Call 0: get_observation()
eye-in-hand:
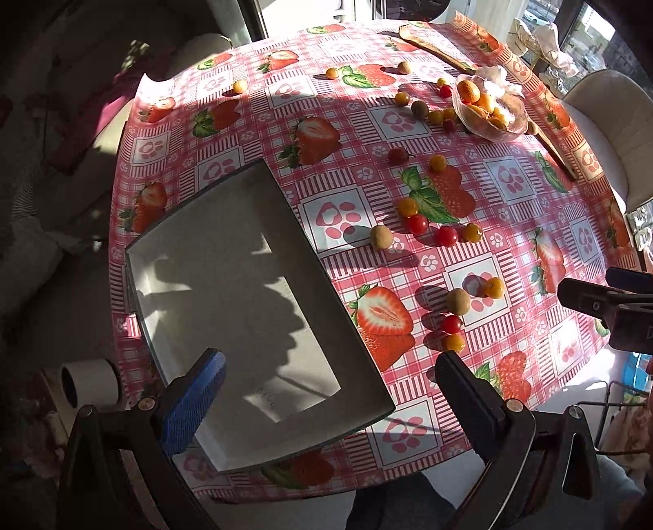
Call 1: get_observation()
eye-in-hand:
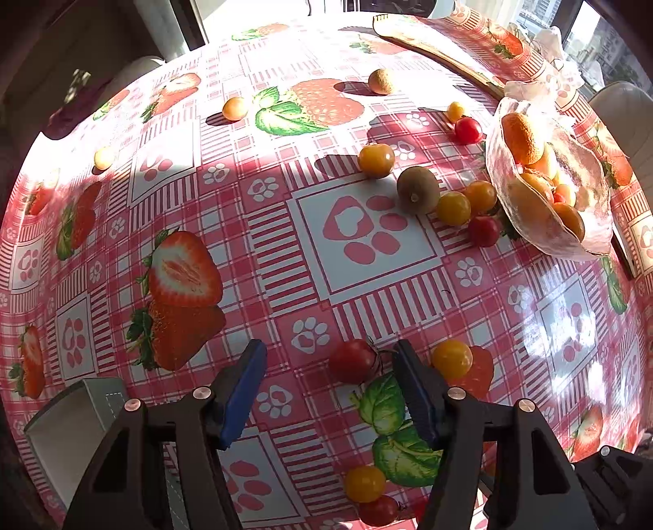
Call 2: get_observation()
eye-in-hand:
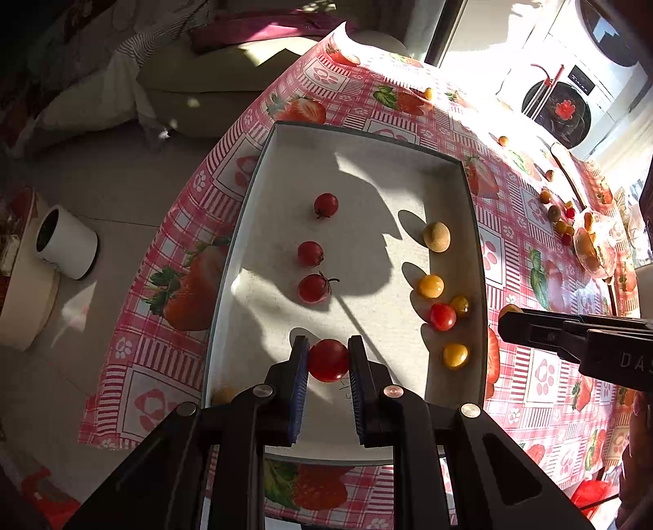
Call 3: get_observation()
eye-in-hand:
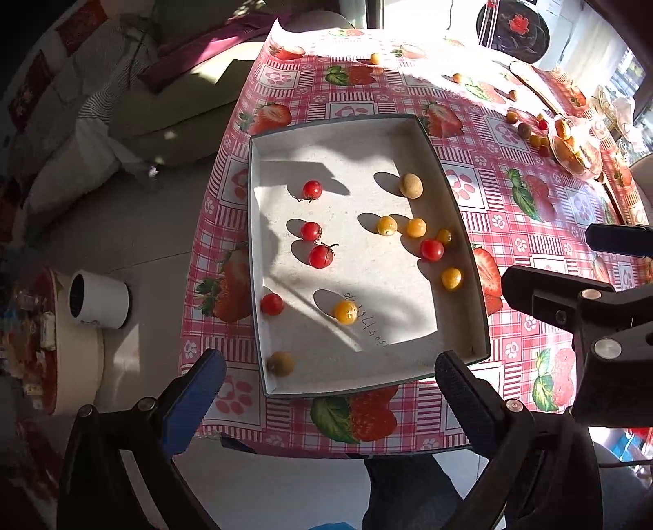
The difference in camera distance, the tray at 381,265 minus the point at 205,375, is 16 cm.
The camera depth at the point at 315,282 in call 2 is 19 cm.
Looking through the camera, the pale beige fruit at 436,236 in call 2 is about 21 cm away.
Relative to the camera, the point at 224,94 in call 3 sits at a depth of 62 cm.
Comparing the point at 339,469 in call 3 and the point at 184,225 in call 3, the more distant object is the point at 184,225 in call 3.
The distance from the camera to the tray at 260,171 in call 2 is 22 cm.
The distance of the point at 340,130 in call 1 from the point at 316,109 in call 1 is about 3 cm.
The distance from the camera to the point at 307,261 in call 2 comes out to 20 cm.
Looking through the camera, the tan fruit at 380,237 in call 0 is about 25 cm away.
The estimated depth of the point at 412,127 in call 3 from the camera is 27 cm.
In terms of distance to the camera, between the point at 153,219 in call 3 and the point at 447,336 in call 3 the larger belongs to the point at 153,219 in call 3.
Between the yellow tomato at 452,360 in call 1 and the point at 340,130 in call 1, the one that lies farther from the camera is the point at 340,130 in call 1.
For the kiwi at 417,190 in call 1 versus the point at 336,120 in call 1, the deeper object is the point at 336,120 in call 1.
